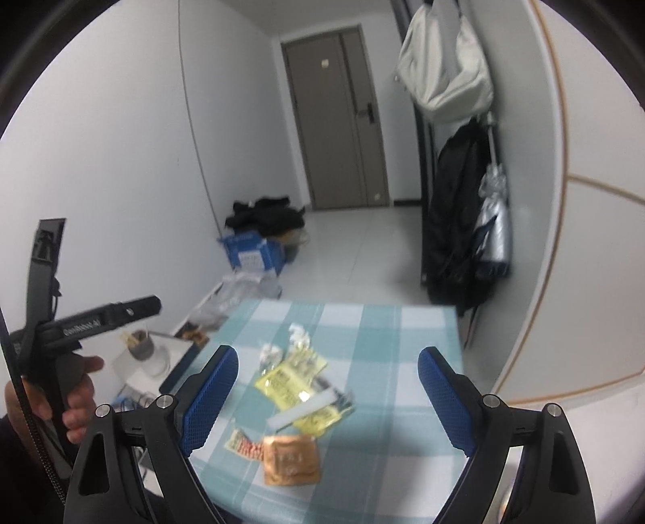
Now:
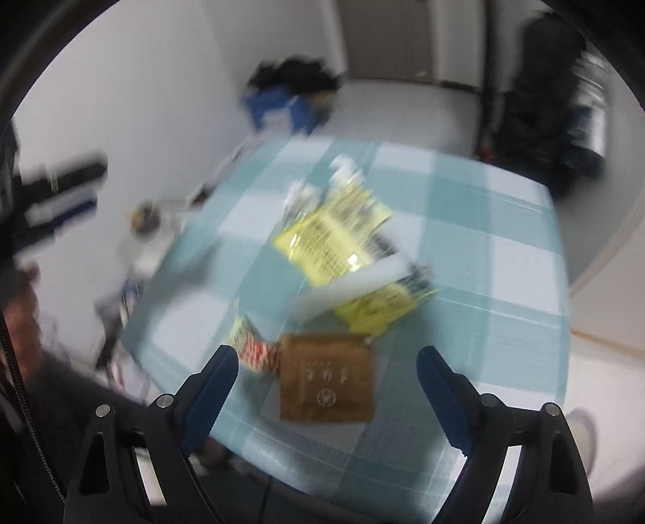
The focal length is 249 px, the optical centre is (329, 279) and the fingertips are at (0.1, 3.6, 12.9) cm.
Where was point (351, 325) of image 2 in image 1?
[303, 430]
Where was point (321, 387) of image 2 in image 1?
[288, 464]
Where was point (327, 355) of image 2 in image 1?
[290, 447]
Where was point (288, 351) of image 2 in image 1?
[267, 445]
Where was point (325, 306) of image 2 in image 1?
[287, 421]
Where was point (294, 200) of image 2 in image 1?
[265, 356]
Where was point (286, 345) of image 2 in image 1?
[266, 442]
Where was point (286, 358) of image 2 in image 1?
[266, 449]
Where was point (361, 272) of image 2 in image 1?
[308, 401]
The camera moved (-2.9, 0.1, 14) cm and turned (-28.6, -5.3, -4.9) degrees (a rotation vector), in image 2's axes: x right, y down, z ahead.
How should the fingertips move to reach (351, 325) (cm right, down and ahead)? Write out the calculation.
Match in image 1: (303, 430)
Lens distortion: too large to triangulate
Estimated depth ≈ 17.3 cm
Right of the camera = (x - centre x) · depth / focal length = (351 - 329) · 17.3 / 249 = 1.5 cm
Down from the camera = (y - centre y) · depth / focal length = (325 - 279) · 17.3 / 249 = 3.2 cm
From the fingertips = (right, down, depth) - fingertips = (1.5, 3.2, 17.3) - (0.1, 3.6, 12.9) = (1.4, -0.4, 4.4) cm
Between the fingers? no
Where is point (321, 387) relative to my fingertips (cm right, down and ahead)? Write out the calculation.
Match in image 1: (288, 464)
Lens distortion: too large to triangulate
Estimated depth ≈ 15.3 cm
Right of the camera ≈ -0.5 cm
Down from the camera ≈ 7.1 cm
From the fingertips = (right, down, depth) - fingertips = (-0.5, 7.1, 15.3) - (0.1, 3.6, 12.9) = (-0.6, 3.5, 2.4) cm
Between the fingers? no
